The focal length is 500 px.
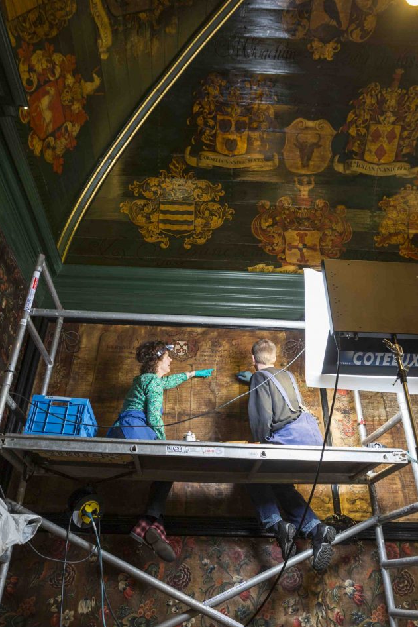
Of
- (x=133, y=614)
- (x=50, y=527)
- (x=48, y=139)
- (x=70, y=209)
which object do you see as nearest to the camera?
(x=50, y=527)

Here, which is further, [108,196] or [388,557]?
[108,196]

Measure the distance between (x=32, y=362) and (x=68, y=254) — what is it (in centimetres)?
134

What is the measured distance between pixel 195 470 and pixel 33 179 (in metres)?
2.80

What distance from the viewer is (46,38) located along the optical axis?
3924 millimetres

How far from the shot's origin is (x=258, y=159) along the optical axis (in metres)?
5.57

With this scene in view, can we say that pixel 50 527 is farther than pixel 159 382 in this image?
No

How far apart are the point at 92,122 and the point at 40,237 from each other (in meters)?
1.28

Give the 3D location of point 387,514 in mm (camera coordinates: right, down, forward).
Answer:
(1184, 1335, 3194)

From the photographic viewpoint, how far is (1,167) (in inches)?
150

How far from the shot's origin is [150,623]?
11.1ft

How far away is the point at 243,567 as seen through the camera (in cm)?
362

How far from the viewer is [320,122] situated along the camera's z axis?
18.3ft

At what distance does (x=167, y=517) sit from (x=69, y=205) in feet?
10.6

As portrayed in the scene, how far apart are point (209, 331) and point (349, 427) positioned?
1.57 meters

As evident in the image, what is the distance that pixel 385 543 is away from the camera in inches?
149

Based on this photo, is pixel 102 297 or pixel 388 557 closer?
pixel 388 557

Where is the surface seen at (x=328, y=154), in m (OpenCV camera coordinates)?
(1.32, -1.73, 5.60)

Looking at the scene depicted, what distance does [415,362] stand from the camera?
2618 millimetres

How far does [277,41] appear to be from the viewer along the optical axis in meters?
5.43

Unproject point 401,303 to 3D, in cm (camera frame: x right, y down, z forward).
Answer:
(93, -4, 241)

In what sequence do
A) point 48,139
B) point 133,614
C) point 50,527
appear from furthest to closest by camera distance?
point 48,139
point 133,614
point 50,527

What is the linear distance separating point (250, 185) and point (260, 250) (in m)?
0.75
